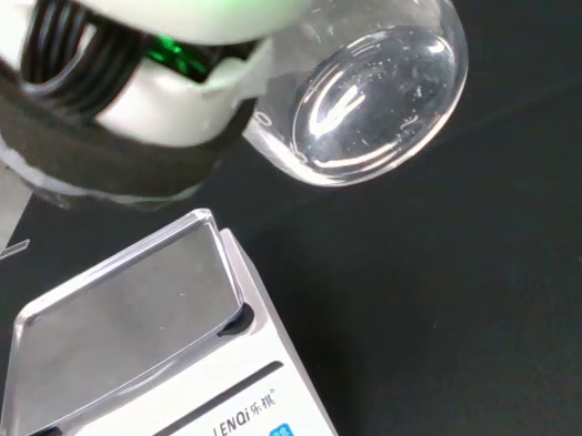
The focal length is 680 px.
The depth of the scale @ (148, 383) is 458 mm.
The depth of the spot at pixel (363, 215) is 594 mm.
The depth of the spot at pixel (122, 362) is 476 mm.
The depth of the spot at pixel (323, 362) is 485 mm.
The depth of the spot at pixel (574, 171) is 522 mm.
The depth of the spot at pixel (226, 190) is 737 mm.
